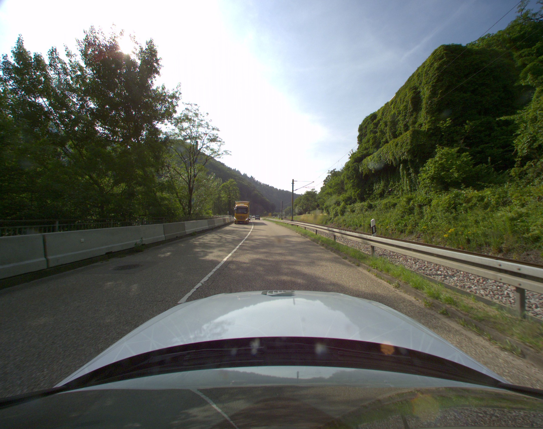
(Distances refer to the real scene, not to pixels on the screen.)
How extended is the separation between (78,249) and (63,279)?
5.23ft

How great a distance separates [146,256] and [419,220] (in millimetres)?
15779

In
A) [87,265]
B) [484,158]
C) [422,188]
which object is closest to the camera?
[87,265]

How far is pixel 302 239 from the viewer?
13.0 metres

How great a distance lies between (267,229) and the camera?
74.1ft

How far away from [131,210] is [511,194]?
1824 cm

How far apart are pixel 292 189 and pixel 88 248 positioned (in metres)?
30.3

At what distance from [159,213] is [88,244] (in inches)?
312

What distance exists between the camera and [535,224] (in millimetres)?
7426

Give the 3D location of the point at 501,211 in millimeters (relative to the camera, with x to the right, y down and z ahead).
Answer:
(9925, -89, 8914)

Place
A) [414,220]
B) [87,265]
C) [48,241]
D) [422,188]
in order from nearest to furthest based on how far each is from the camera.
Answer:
1. [48,241]
2. [87,265]
3. [414,220]
4. [422,188]

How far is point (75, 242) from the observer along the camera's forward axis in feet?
20.3

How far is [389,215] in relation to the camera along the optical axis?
56.1ft

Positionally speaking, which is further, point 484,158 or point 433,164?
point 484,158

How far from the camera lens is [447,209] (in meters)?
11.5

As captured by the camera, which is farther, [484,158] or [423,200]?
[484,158]

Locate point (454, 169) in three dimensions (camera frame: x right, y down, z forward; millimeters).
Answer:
(11359, -2746, 12886)

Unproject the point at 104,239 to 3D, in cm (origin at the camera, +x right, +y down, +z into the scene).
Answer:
(-618, 95, 735)

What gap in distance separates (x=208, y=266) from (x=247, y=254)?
6.88 feet

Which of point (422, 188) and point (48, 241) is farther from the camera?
point (422, 188)

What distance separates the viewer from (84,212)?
319 inches

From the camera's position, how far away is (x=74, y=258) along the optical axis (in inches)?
241

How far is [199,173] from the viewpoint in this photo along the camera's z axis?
23988 mm
